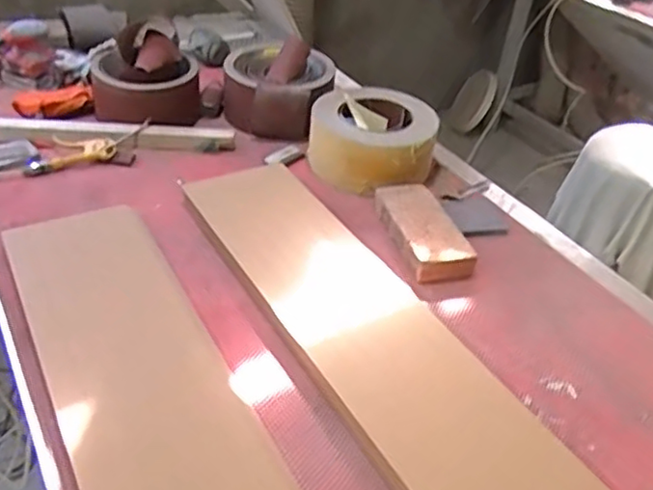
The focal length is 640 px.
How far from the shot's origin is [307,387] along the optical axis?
87.0 cm

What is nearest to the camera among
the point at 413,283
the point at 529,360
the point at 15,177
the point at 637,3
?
the point at 529,360

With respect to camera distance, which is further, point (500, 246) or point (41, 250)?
point (500, 246)

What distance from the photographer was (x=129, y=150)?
1263 millimetres

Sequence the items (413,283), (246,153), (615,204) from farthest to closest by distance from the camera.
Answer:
(615,204) > (246,153) > (413,283)

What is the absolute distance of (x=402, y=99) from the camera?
1.303m

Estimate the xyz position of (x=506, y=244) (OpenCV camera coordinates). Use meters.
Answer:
(0.322, -0.001, 1.159)

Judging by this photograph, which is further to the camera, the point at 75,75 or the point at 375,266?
the point at 75,75

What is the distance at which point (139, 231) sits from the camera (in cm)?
108.4

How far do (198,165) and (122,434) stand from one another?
0.669 m

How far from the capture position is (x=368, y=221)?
1.175 metres

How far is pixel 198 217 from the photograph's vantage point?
1161mm

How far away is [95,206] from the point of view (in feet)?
3.569

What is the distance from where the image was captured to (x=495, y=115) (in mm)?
2847

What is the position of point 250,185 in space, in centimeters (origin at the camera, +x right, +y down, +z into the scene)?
(-14.1, -11.0, 119.0)

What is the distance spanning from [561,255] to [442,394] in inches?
20.06

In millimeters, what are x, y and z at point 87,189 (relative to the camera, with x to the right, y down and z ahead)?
(-417, -97, 1116)

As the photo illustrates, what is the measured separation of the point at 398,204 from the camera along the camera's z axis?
1.178 metres

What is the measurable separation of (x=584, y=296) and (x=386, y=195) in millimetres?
382

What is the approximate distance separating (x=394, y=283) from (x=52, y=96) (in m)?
0.821

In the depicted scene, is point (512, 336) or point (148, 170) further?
point (148, 170)

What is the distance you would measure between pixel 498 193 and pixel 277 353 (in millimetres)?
633

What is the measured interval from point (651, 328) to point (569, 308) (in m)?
0.136
